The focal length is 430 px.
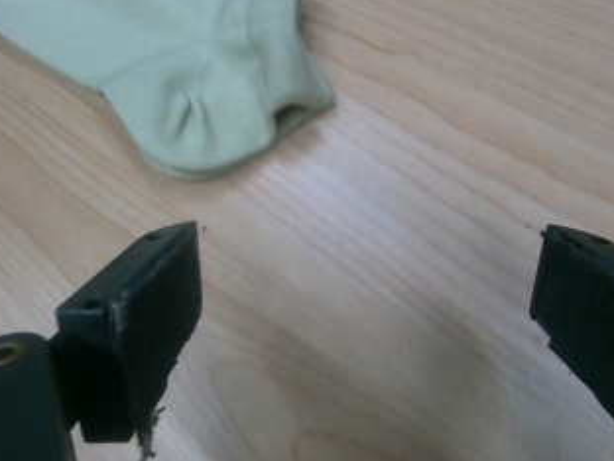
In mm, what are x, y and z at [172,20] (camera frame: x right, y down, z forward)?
(-59, -92, 189)

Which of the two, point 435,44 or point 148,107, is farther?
point 435,44

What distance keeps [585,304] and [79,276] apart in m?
0.139

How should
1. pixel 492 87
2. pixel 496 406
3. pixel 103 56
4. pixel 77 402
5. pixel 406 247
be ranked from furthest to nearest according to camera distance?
1. pixel 103 56
2. pixel 492 87
3. pixel 406 247
4. pixel 496 406
5. pixel 77 402

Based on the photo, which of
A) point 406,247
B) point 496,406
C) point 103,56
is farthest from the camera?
point 103,56

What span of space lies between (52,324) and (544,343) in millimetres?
145

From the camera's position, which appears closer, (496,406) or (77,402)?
(77,402)

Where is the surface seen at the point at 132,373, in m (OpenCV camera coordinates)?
(-0.027, 0.022, 0.067)

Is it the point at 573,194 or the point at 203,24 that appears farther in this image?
the point at 203,24

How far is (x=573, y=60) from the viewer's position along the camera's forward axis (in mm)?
159

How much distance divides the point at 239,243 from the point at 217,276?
13 mm

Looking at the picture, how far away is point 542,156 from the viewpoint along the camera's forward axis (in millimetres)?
142

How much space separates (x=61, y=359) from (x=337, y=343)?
74 millimetres

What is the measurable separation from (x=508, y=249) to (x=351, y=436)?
0.072 meters

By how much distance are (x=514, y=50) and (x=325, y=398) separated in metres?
0.147

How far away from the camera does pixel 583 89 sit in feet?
0.500

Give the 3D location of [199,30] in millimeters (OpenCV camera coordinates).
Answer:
(-44, -82, 176)

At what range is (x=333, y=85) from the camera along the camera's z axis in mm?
165

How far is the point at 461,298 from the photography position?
12.4cm

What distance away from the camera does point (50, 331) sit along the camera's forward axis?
5.22 inches

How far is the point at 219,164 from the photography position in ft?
0.475

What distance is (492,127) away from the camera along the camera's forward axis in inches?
5.87

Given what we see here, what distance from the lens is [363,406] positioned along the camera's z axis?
11.4 centimetres
